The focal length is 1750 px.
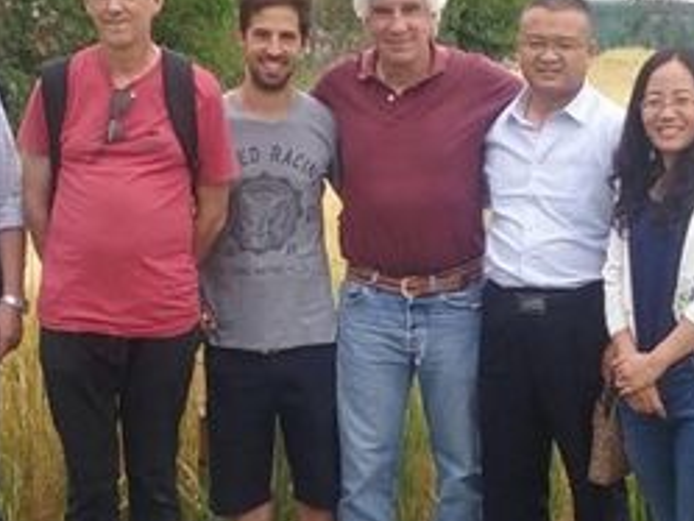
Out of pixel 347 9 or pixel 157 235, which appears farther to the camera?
pixel 347 9

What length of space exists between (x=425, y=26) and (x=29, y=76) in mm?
15007

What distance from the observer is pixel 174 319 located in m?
4.39

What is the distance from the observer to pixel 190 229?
14.4 feet

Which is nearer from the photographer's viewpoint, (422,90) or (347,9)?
(422,90)

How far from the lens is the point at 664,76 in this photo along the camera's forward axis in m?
4.06

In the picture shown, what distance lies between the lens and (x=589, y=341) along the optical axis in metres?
4.34

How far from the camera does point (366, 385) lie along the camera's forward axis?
15.3ft

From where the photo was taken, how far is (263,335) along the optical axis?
15.3ft

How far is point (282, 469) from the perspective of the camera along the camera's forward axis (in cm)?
525

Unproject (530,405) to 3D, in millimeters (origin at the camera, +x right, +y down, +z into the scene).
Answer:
(470, 371, 4465)

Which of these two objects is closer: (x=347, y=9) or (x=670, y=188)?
(x=670, y=188)

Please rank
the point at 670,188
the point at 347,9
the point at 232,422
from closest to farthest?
the point at 670,188 → the point at 232,422 → the point at 347,9

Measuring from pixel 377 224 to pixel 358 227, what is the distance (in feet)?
0.21

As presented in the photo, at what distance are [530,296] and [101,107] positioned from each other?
116 centimetres

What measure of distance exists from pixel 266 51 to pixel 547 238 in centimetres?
88

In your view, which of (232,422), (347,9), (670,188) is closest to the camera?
(670,188)

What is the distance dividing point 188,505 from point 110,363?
107cm

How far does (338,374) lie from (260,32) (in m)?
0.94

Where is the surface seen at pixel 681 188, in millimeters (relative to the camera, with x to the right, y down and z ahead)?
(769, -167, 4015)

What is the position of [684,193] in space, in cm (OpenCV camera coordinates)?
(78, -15, 401)

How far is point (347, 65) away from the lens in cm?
469

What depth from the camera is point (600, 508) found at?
14.7 ft
